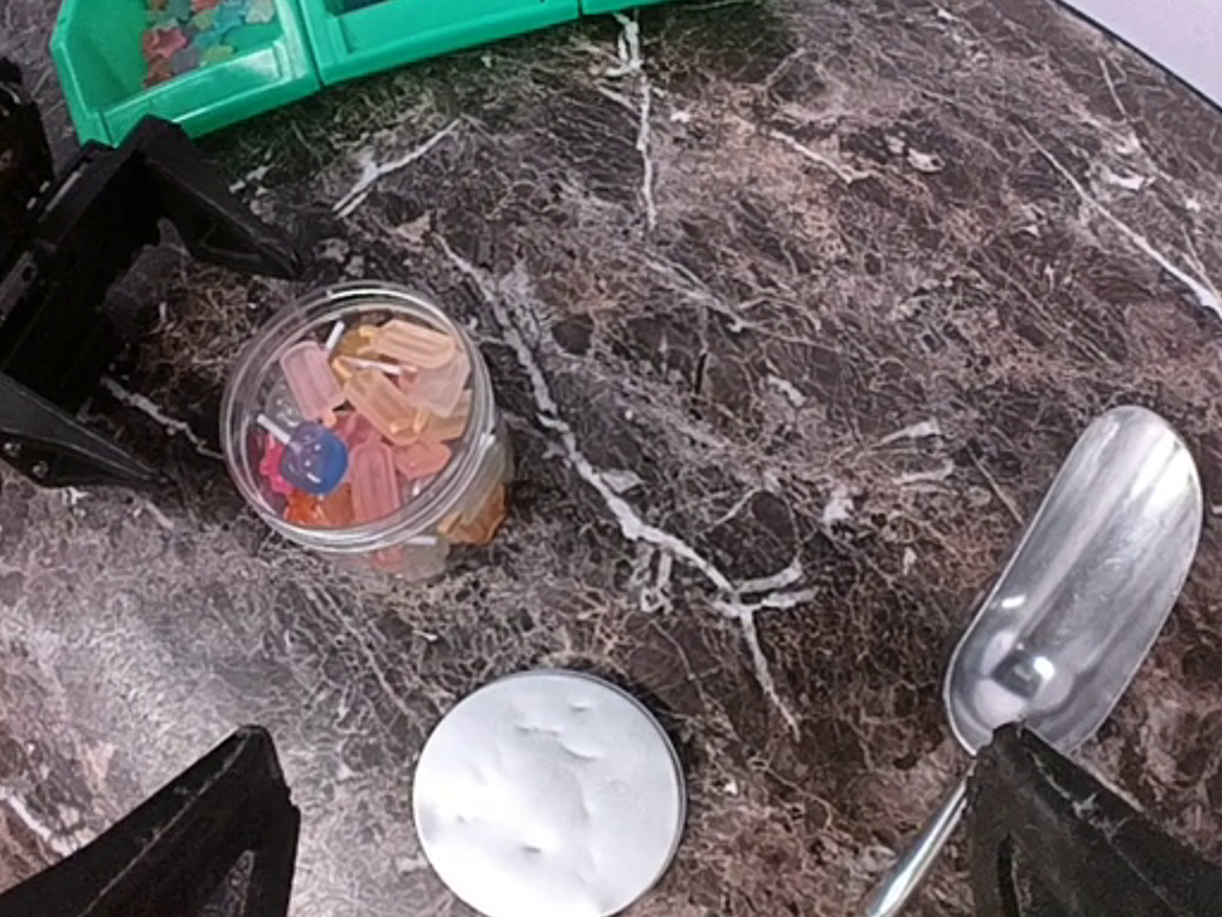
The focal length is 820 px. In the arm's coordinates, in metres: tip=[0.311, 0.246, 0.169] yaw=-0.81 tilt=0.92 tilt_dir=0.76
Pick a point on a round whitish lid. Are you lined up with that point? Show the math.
Round whitish lid: pixel (550, 791)
Where the gripper would land if lowered straight down: (636, 769)
Offset right in the picture: about -0.027 m
Offset up in the picture: about -0.008 m
Picture right, in the arm's axes = (cos(yaw), sin(yaw)) = (cos(-0.81), sin(-0.81)) = (0.689, -0.724)
Picture up, in the arm's axes = (-sin(yaw), cos(yaw)) = (0.724, 0.689)
Move = offset right * picture right + offset up * picture up = -0.027 * (0.689, -0.724) + (-0.008) * (0.724, 0.689) = (-0.024, 0.014) m
Goal = tip + move = (0.311, 0.246) + (-0.024, 0.014) = (0.287, 0.260) m
Distance to move = sqrt((-0.024)^2 + 0.014^2) = 0.028 m
Lined up (within 0.02 m)? 0.028 >= 0.02, so no
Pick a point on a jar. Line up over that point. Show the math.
Jar: pixel (359, 426)
Where the gripper would land if lowered straight down: (636, 769)
Offset right in the picture: about -0.082 m
Offset up in the picture: about 0.096 m
Picture right, in the arm's axes = (cos(yaw), sin(yaw)) = (cos(-0.81), sin(-0.81)) = (0.689, -0.724)
Picture up, in the arm's axes = (-sin(yaw), cos(yaw)) = (0.724, 0.689)
Move = offset right * picture right + offset up * picture up = -0.082 * (0.689, -0.724) + 0.096 * (0.724, 0.689) = (0.013, 0.126) m
Goal = tip + move = (0.311, 0.246) + (0.013, 0.126) = (0.324, 0.372) m
Distance to move = sqrt(0.013^2 + 0.126^2) = 0.127 m
Lined up before the move (within 0.02 m)? 0.127 >= 0.02, so no
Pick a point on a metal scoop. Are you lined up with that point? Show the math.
Metal scoop: pixel (1060, 636)
Where the gripper would land if lowered straight down: (636, 769)
Offset right in the picture: about 0.121 m
Offset up in the picture: about 0.027 m
Picture right, in the arm's axes = (cos(yaw), sin(yaw)) = (cos(-0.81), sin(-0.81)) = (0.689, -0.724)
Picture up, in the arm's axes = (-sin(yaw), cos(yaw)) = (0.724, 0.689)
Move = offset right * picture right + offset up * picture up = 0.121 * (0.689, -0.724) + 0.027 * (0.724, 0.689) = (0.103, -0.069) m
Goal = tip + move = (0.311, 0.246) + (0.103, -0.069) = (0.414, 0.177) m
Distance to move = sqrt(0.103^2 + (-0.069)^2) = 0.124 m
Lined up (within 0.02 m)? 0.124 >= 0.02, so no
